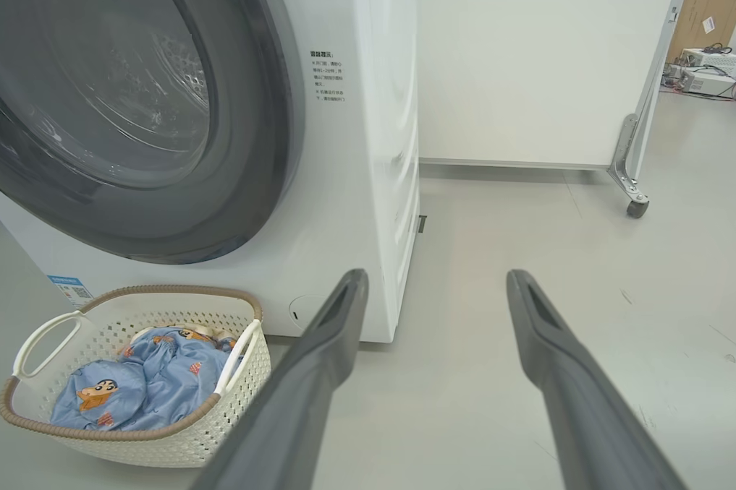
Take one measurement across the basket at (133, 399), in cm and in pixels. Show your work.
Physical size ≈ 26.1 cm
Edge pixels: (131, 463), (138, 286)
Apparent size = √((138 - 131)² + (463 - 286)²) = 177 px
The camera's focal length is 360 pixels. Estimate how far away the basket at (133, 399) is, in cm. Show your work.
Depth = focal length · physical size / apparent size = 360 · 26.1 / 177 = 53.1 cm
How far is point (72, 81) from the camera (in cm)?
42.0
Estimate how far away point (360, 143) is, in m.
0.394
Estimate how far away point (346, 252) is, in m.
0.494
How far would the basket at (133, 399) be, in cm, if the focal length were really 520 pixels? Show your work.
Depth = focal length · physical size / apparent size = 520 · 26.1 / 177 = 76.7 cm
